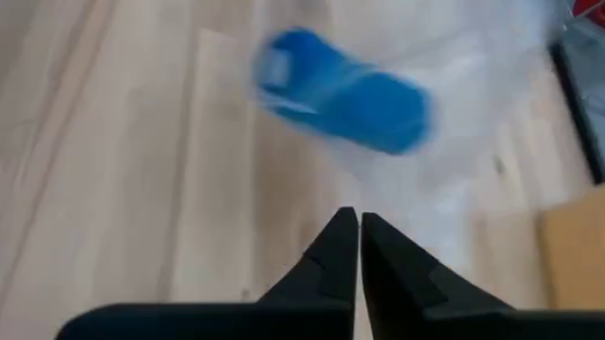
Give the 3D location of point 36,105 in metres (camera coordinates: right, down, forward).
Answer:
(-0.165, -0.040, 0.240)

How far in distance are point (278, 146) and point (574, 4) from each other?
315.7 centimetres

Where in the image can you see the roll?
[341, 92]

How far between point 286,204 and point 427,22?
1.097 feet

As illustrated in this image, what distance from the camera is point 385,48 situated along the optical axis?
1.364ft

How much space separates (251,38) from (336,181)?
0.15 meters

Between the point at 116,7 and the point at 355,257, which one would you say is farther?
the point at 116,7

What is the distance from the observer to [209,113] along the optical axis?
292mm

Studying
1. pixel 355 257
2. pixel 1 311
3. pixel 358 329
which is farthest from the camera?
pixel 358 329

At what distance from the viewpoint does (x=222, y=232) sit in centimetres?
26.7

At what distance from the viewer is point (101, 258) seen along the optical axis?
228 millimetres

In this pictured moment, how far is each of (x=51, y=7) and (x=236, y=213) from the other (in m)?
0.19

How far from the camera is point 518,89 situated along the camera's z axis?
20.69 inches

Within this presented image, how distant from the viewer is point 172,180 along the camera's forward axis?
0.862 ft

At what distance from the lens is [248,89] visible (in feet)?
1.03

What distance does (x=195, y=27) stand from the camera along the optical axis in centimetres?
31.2

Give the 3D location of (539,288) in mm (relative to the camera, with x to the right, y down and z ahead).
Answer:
(262, 132, 397)

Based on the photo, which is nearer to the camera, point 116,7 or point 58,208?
point 58,208
